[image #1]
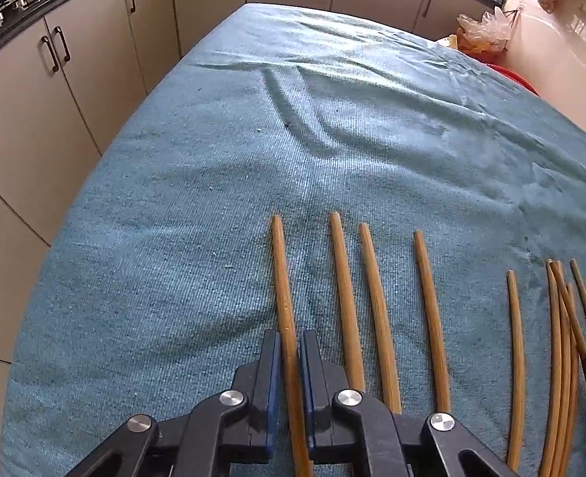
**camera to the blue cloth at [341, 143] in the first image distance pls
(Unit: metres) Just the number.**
0.191

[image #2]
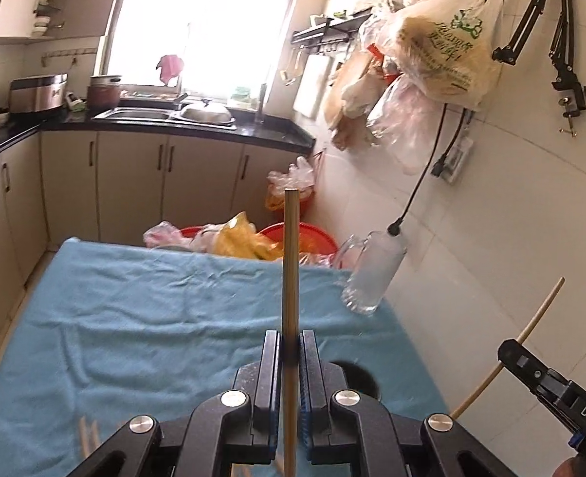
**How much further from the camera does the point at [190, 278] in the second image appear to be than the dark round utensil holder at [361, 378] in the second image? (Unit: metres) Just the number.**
0.202

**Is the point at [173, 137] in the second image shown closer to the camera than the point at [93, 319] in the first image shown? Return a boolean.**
false

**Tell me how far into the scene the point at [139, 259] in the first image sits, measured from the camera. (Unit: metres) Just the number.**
0.135

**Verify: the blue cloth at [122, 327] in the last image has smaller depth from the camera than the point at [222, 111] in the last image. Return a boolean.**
true

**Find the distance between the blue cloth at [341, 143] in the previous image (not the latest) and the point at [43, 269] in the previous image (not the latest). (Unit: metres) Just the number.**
0.199

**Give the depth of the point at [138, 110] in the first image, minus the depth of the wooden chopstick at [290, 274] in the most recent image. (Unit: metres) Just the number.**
0.076

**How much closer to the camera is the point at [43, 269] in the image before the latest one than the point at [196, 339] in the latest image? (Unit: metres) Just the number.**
0.288

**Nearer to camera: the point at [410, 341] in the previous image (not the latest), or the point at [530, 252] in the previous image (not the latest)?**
point at [410, 341] in the previous image (not the latest)

